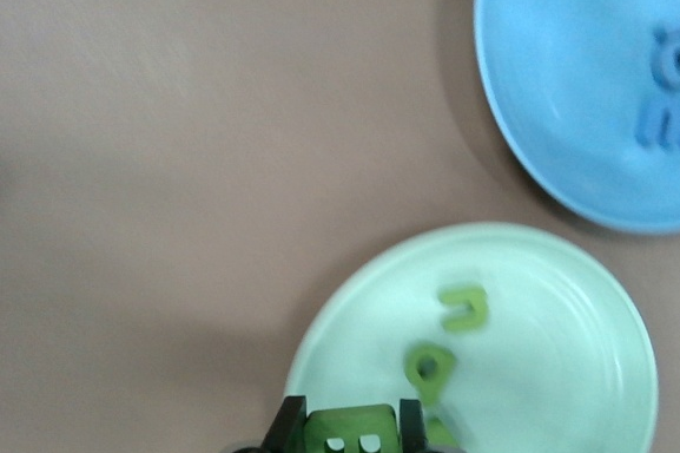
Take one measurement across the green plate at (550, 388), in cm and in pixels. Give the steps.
Actual size ~ 17.7 cm
Opposite edges: (341, 288), (657, 409)
Size in the image = sqrt((657 - 341)**2 + (409 - 288)**2) = 338 px
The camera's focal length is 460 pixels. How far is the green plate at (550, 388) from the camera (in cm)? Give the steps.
Depth = focal length * actual size / size in the image = 460 * 17.7 / 338 = 24.1 cm
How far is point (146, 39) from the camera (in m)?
0.21
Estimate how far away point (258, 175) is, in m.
0.22
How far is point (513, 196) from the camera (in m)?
0.24
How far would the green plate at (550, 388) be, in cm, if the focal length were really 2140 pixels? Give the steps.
Depth = focal length * actual size / size in the image = 2140 * 17.7 / 338 = 112.1 cm
